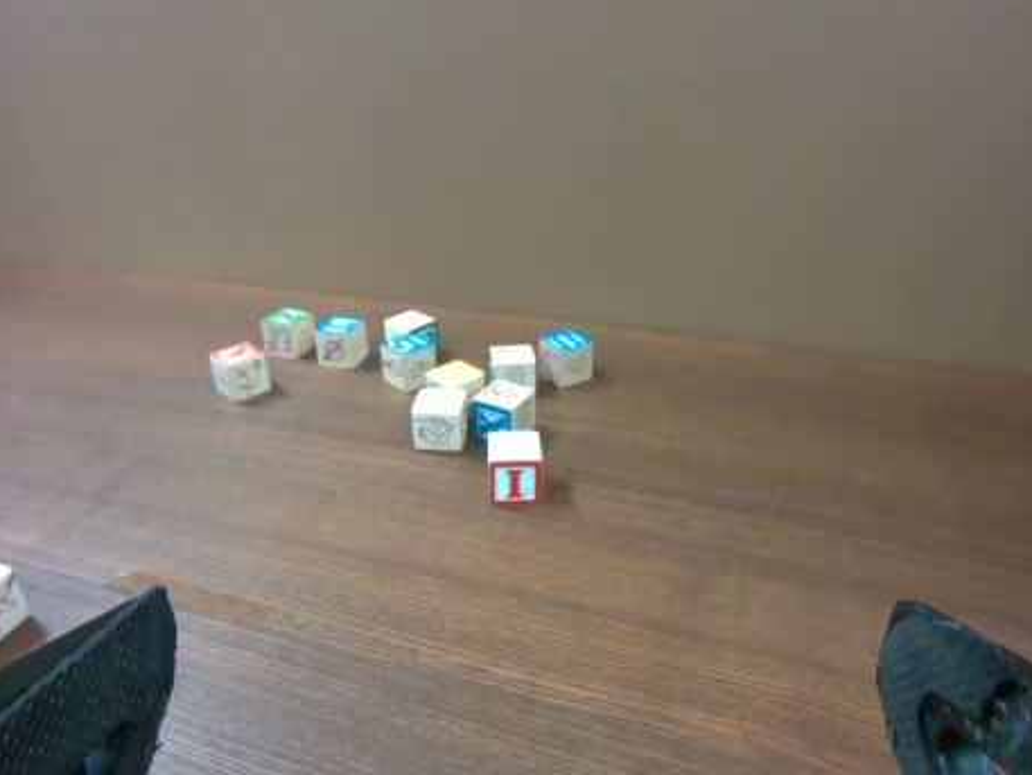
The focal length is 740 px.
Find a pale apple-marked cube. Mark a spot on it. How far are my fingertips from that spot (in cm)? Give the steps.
Where the fingertips would meet: pixel (526, 635), depth ≈ 9.5 cm
Pale apple-marked cube: pixel (441, 403), depth ≈ 45.8 cm
Ahead = object depth - fingertip depth = 45.8 - 9.5 = 36.3 cm
Right of the fingertips ≈ -5.4 cm
Down from the fingertips ≈ -1.2 cm
Total distance = √(ahead² + right² + down²) = √(36.3² + (-5.4)² + (-1.2)²) = 36.7 cm
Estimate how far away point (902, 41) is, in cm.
49.0
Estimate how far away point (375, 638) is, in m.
0.33
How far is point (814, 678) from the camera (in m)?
0.30
